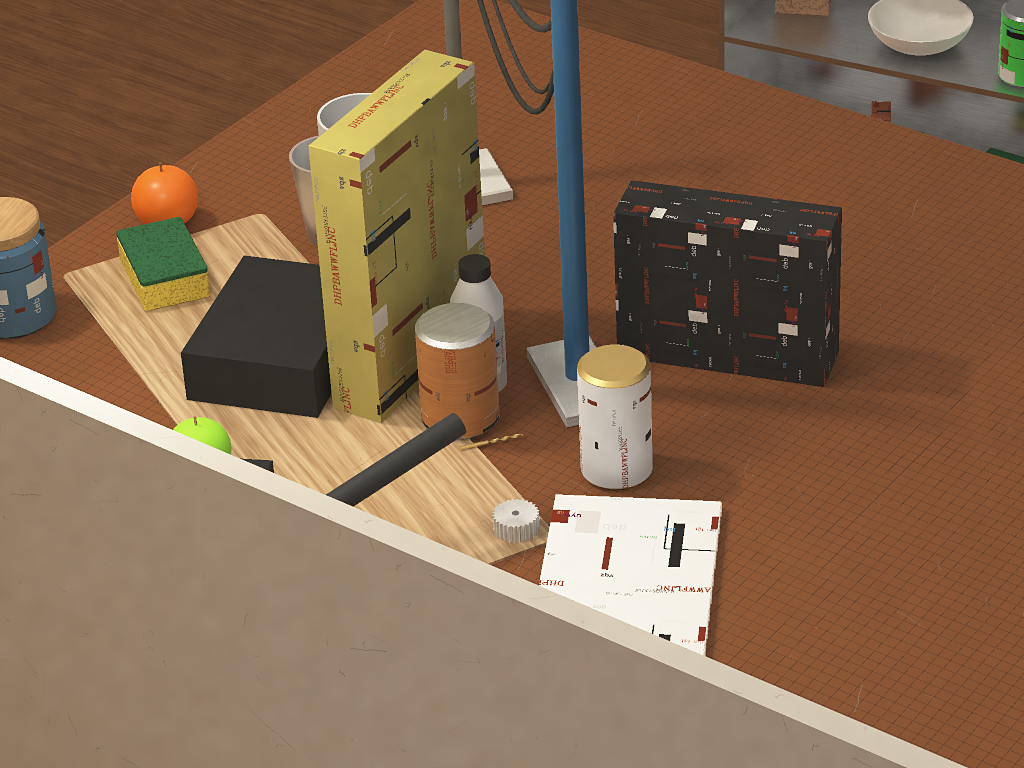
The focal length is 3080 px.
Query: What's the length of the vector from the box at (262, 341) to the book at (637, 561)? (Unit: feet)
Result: 1.5 feet
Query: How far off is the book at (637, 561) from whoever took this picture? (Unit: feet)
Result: 8.9 feet
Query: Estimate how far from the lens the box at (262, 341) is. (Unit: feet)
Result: 9.6 feet
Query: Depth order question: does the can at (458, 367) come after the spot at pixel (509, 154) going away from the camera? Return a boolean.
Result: False
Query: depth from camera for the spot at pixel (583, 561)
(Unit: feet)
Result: 8.9 feet
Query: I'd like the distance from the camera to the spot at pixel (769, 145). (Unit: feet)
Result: 10.8 feet
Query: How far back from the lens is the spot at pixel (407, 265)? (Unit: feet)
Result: 9.4 feet
